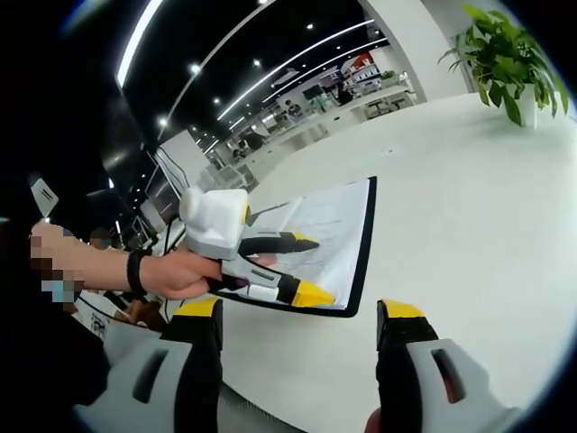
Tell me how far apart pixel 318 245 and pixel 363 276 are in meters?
0.10

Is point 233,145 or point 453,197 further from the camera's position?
point 233,145

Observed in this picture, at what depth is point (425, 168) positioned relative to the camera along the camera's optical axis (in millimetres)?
314

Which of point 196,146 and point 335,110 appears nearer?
point 335,110

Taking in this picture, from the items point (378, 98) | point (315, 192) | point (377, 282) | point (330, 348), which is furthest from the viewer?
point (378, 98)

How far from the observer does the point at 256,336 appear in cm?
23.3

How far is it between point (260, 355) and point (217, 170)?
396.4 centimetres

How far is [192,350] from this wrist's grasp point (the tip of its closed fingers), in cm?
8.9

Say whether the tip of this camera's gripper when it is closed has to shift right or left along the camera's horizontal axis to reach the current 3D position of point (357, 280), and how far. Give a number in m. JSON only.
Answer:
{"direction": "right", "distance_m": 0.074}

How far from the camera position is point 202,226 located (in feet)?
0.57

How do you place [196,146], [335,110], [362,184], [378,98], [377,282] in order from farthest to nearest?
[196,146] > [335,110] > [378,98] > [362,184] > [377,282]

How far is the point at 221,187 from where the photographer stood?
11.878 feet

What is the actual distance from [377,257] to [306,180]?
440mm

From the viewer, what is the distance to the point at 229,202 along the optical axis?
18.3 cm

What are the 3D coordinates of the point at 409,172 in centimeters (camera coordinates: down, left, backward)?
(-9.9, -23.4, -33.3)

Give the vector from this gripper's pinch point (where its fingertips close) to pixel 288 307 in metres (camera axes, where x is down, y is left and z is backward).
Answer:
(0.060, 0.015, -0.125)

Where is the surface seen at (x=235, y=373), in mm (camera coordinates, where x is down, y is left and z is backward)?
(211, 83, -190)

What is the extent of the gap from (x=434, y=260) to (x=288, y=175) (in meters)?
0.71

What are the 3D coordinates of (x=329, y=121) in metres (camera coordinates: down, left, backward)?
(-1.280, -0.433, -2.190)

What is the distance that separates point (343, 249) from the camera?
267 millimetres

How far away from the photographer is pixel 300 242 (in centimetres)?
28.9

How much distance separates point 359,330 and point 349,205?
0.24 m

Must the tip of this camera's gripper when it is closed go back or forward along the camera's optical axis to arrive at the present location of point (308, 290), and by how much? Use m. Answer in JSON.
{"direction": "forward", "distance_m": 0.076}

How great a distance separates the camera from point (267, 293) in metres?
0.19

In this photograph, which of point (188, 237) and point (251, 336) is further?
point (251, 336)

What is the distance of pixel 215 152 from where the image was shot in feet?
14.88

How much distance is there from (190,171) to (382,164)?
4569 mm
